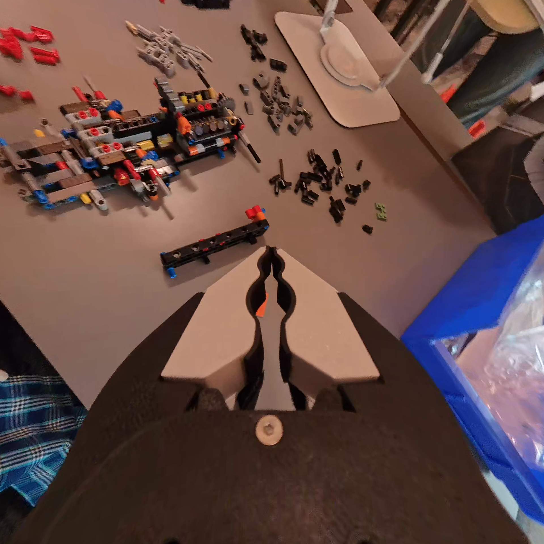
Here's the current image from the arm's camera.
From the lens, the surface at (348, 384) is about 0.063 metres away.
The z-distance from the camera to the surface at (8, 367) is 0.168 metres.
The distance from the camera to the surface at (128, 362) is 0.067 metres.
